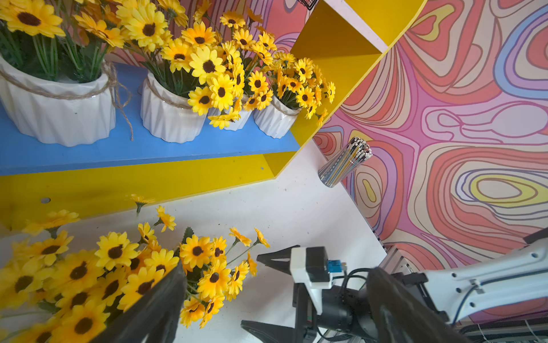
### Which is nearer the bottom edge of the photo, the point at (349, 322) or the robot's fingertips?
The point at (349, 322) is nearer the bottom of the photo than the robot's fingertips.

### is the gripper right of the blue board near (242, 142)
yes

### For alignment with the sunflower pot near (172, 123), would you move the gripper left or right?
Left, judging by the image.

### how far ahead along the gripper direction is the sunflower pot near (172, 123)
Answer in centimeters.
21.0 cm or so.

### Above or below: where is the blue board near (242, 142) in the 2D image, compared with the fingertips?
In the 2D image, the blue board near (242, 142) is above the fingertips.

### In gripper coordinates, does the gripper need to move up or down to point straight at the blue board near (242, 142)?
The gripper should go down.

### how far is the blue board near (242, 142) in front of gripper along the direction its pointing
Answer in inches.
About 12.2 in, forward only.

